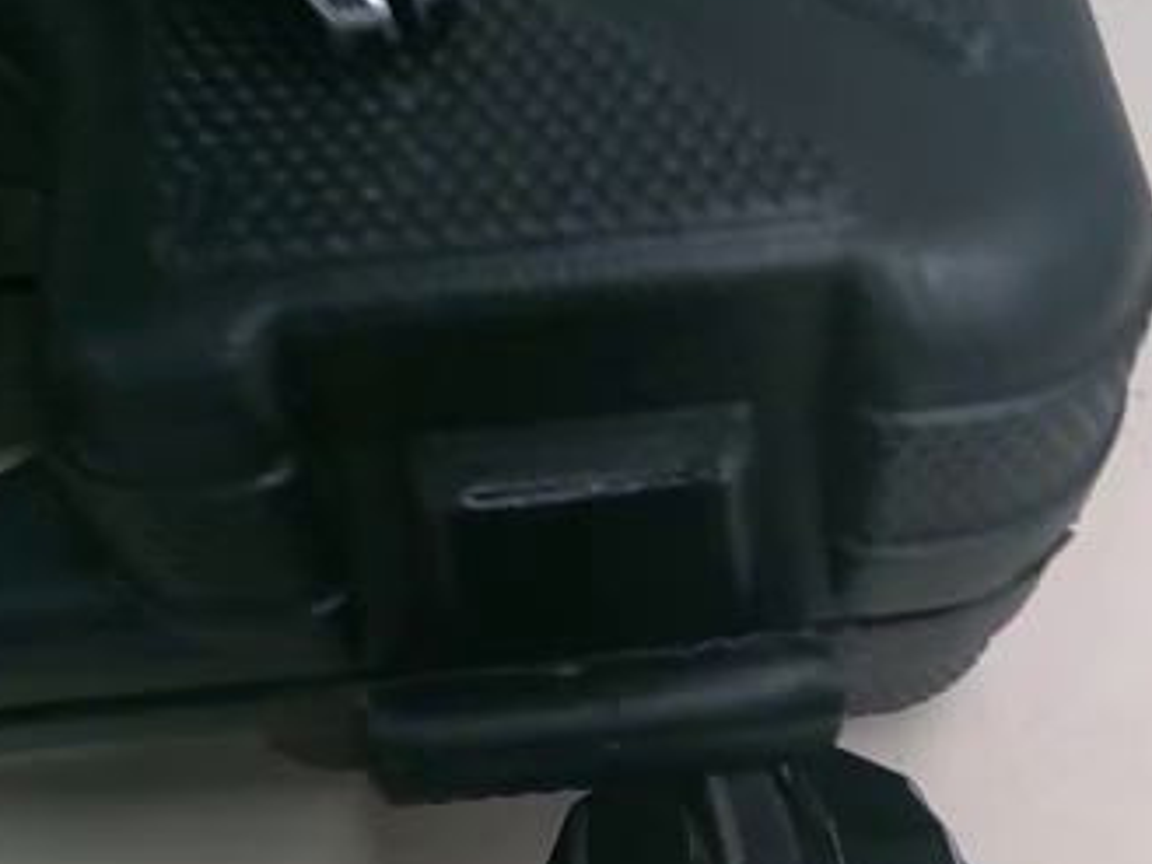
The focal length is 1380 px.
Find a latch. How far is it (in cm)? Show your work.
Position in the image: (597, 715)
Edges: (360, 751), (843, 687)
Size in pixels = √((843 - 360)² + (751 - 687)²) = 487 px
True size ≈ 2.9 cm
Distance = focal length × true size / size in pixels = 1380 × 2.9 / 487 = 8.2 cm
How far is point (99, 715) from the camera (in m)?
0.10
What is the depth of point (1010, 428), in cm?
7.5
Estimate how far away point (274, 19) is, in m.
0.07
